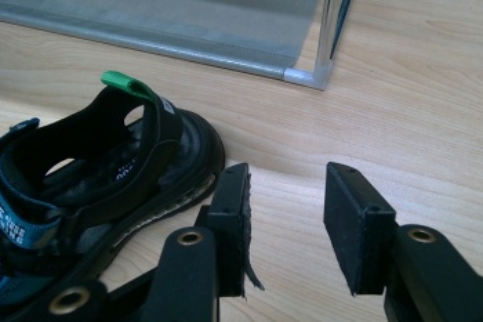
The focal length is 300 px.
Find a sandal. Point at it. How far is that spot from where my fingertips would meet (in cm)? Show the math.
Where the fingertips would meet: pixel (286, 183), depth ~ 11.2 cm
Sandal: pixel (57, 217), depth ~ 13.2 cm
Ahead = object depth - fingertip depth = 13.2 - 11.2 = 2.0 cm
Right of the fingertips ~ -10.0 cm
Down from the fingertips ~ 1.7 cm
Distance = sqrt(ahead**2 + right**2 + down**2) = sqrt(2.0**2 + (-10.0)**2 + 1.7**2) = 10.3 cm
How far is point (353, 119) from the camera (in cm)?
23.6
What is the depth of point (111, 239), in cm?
18.4
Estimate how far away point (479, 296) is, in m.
0.051
